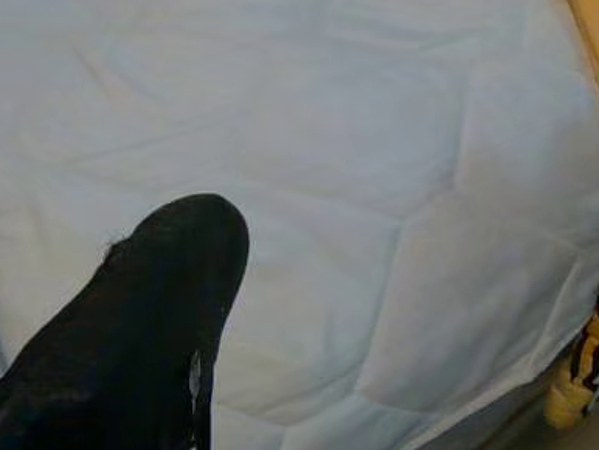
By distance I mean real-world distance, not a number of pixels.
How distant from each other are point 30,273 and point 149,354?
0.890 ft

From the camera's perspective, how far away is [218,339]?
9.2 cm

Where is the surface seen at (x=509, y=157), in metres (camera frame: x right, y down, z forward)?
(0.119, -0.037, 0.347)

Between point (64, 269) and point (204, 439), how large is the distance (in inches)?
9.94

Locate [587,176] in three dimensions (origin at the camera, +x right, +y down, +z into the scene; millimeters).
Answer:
(168, -28, 354)

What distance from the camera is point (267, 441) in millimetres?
299

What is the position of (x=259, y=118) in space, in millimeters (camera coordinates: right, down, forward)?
(-21, -59, 356)

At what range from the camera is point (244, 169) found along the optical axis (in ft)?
1.114

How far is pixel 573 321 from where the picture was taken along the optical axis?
37.5 cm

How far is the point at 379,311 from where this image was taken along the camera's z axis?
31.8cm

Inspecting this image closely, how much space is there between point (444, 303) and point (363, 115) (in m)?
0.113

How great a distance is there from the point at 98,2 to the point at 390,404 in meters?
0.304

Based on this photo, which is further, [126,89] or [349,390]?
[126,89]

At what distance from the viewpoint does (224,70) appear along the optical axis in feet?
1.232

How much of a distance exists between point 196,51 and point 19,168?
4.60 inches

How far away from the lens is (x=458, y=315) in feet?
1.076

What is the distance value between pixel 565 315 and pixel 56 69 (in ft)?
1.096

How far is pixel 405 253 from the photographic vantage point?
325mm

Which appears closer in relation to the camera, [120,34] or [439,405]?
[439,405]

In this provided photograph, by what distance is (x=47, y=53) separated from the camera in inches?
15.43
